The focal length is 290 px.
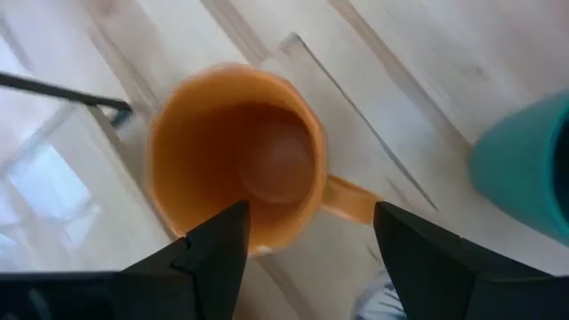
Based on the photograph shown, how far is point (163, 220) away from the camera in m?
0.202

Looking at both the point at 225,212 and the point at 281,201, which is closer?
the point at 225,212

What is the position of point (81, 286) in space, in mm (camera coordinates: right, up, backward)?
(-25, -15, -35)

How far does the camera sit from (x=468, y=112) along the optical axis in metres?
0.196

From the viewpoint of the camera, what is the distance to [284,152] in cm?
21.8

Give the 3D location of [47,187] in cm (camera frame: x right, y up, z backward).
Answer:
(-18.0, -1.8, -21.4)

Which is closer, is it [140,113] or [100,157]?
[100,157]

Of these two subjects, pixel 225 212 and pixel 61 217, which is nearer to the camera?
pixel 225 212

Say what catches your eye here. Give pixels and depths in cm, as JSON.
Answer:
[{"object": "orange mug", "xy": [237, 169], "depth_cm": 22.1}]

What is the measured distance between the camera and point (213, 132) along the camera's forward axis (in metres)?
0.183

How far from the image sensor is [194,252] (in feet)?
0.216

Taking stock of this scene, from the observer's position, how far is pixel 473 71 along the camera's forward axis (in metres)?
0.196

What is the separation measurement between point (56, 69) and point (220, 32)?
16.8 centimetres

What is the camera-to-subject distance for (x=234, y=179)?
21.3 cm

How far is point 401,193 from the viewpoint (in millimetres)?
206

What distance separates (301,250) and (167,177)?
0.393 ft

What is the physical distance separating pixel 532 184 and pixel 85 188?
0.853 feet

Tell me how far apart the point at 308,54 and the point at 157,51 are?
131 millimetres
